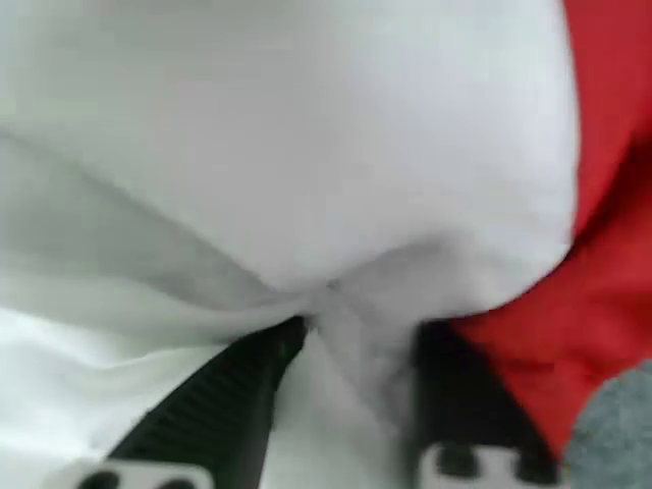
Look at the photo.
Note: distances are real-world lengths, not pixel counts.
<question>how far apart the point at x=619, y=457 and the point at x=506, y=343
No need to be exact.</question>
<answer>0.06 m</answer>
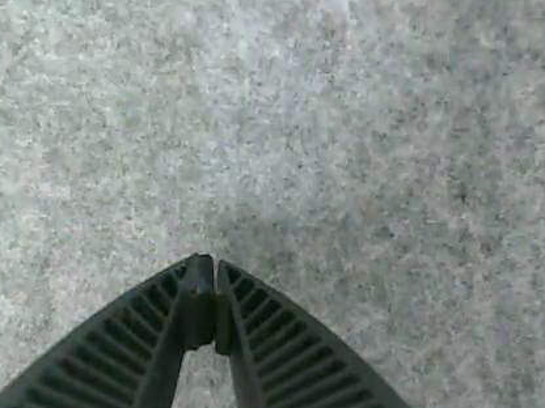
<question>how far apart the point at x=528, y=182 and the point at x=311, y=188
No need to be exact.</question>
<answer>0.05 m</answer>
